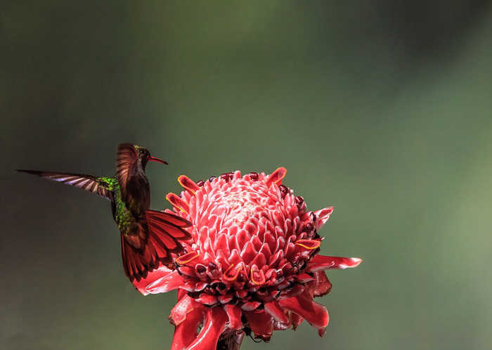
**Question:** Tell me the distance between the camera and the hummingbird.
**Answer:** Looks like 0.482 metres.

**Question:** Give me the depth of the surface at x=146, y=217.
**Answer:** Close to 0.485 metres.

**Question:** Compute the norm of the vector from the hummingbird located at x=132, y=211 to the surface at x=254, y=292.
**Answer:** They're about 0.095 metres apart.

